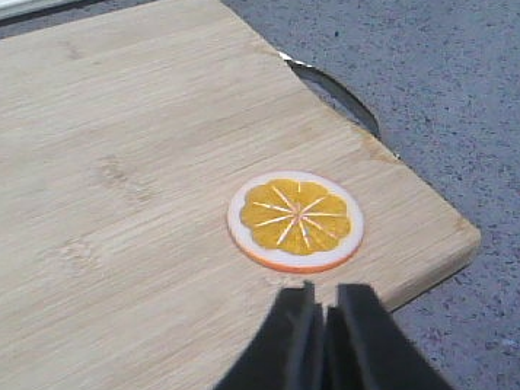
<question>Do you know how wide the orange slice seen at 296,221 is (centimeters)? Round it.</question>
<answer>~6 centimeters</answer>
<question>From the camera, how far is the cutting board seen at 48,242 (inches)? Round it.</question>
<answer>~11 inches</answer>
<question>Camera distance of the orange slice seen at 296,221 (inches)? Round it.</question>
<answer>~12 inches</answer>
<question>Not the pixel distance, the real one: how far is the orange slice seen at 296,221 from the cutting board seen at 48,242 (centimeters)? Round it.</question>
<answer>~10 centimeters</answer>
